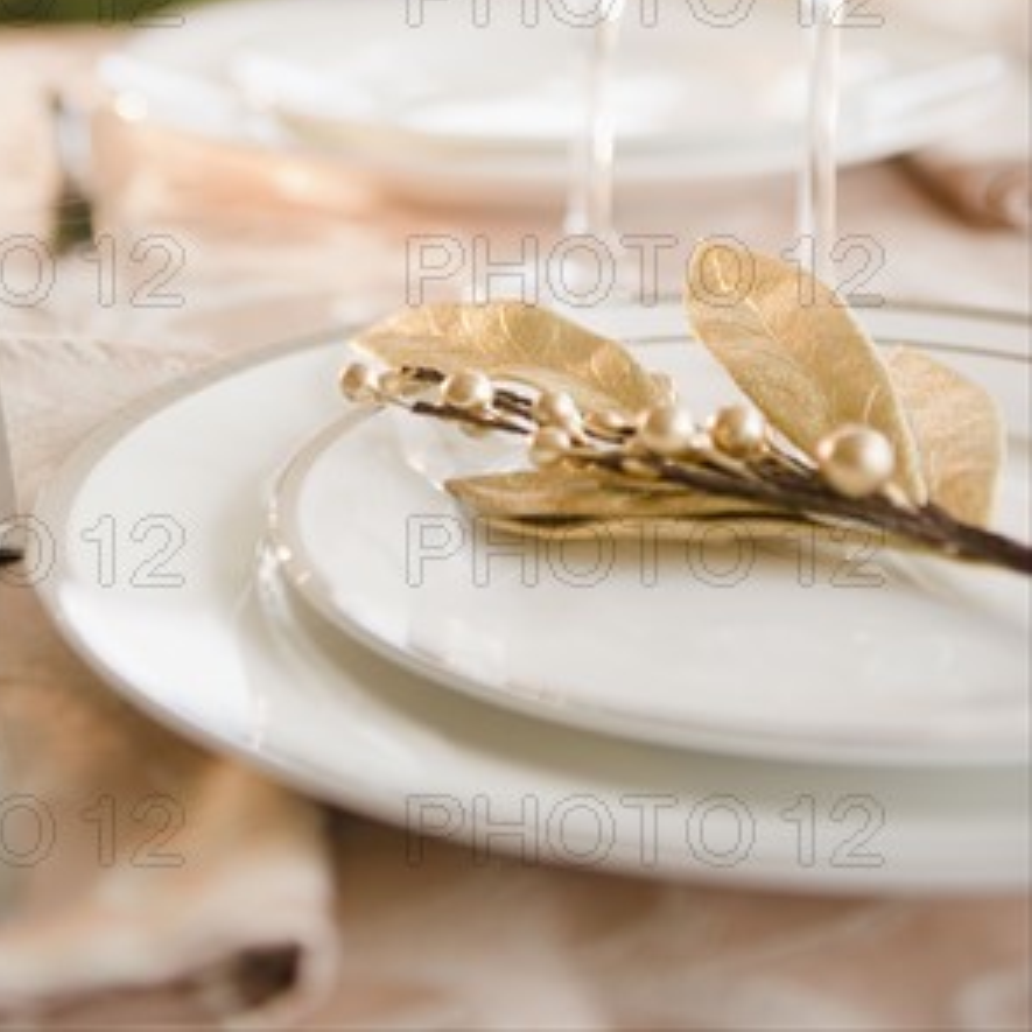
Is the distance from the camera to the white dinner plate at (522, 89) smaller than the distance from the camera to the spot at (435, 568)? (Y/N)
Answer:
N
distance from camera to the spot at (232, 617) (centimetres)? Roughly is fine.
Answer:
81
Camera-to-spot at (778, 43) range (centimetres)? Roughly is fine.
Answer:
131
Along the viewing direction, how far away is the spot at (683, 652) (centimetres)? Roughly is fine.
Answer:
79
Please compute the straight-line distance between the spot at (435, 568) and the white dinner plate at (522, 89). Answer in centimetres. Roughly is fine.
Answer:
46
